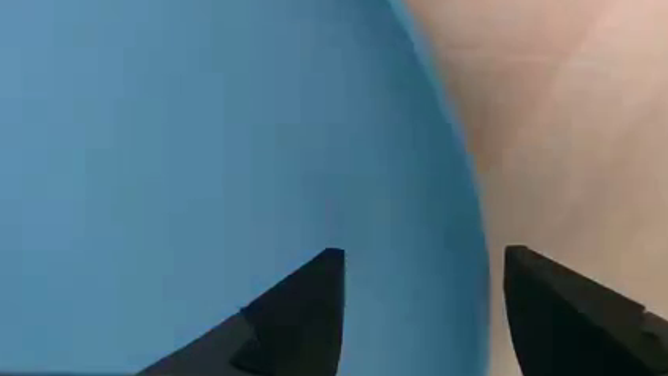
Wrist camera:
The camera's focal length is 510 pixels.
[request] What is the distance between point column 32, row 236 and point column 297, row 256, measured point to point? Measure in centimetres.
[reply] 8.3
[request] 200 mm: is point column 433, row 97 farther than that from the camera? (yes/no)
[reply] no
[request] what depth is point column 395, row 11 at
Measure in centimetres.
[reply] 12.0
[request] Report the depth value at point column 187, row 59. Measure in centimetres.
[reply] 13.6
